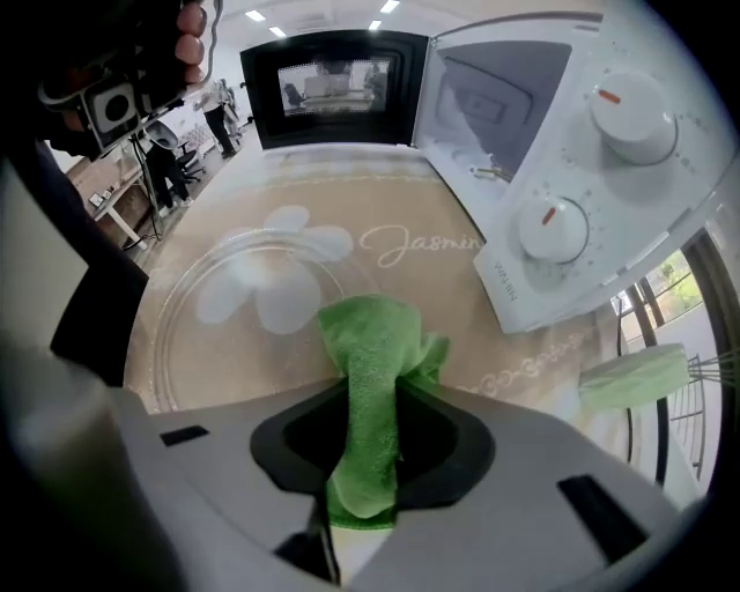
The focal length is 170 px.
Camera distance of the spot at pixel column 458, row 259? Reply in plain English.
Answer:
The spot at pixel column 458, row 259 has a depth from the camera of 7.0 in.
Can you estimate how far the spot at pixel column 472, row 157 is from the spot at pixel column 337, row 372? Reply in plain English.
Answer:
distance from the spot at pixel column 337, row 372 to the spot at pixel column 472, row 157 is roughly 16.6 in
depth check: the spot at pixel column 337, row 372 vs the spot at pixel column 472, row 157, which is farther
Reply in plain English.
Answer:
Comparing how far the spot at pixel column 337, row 372 and the spot at pixel column 472, row 157 are from the camera, the farther is the spot at pixel column 472, row 157.
What's the distance to the spot at pixel column 496, row 246 from the camera position? Reply in plain English.
Answer:
The distance between the lens and the spot at pixel column 496, row 246 is 4.8 in.
Say the depth of the spot at pixel column 439, row 150. Reply in plain English.
Answer:
The spot at pixel column 439, row 150 appears at a camera distance of 9.9 in.
Okay, the spot at pixel column 283, row 146 versus the spot at pixel column 253, row 176: which one's closer to the camera? Reply in plain English.
Answer:
Between the spot at pixel column 283, row 146 and the spot at pixel column 253, row 176, the one closer to the camera is the spot at pixel column 253, row 176.
